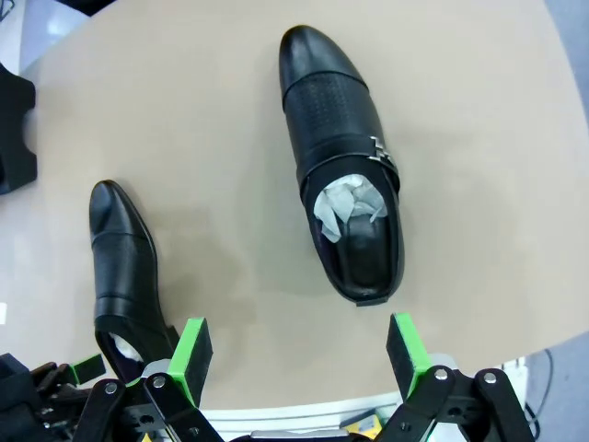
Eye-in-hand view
- the black stand at (x=15, y=119) distance from lens: 0.365 meters
- nearest pick (point (x=35, y=306), point (x=450, y=214)): point (x=450, y=214)
- the black stand at (x=15, y=119) / point (x=159, y=100) distance: 0.270 meters
